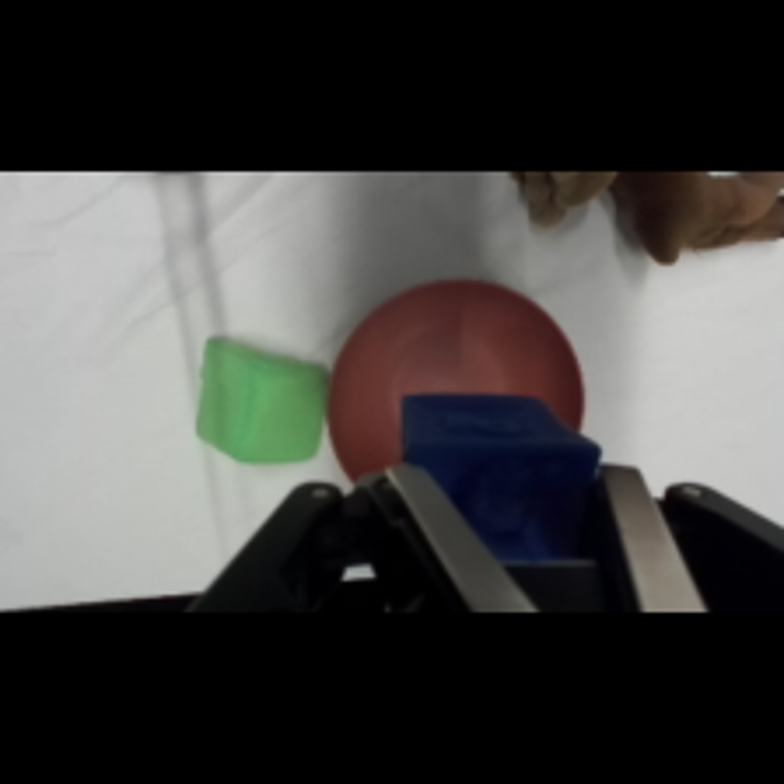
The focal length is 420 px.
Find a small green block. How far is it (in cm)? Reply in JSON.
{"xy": [253, 407], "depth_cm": 30.2}
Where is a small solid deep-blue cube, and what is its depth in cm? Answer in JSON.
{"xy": [519, 474], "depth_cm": 11.8}
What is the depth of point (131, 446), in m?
0.352
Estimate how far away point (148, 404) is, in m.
0.344
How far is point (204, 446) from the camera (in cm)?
35.4
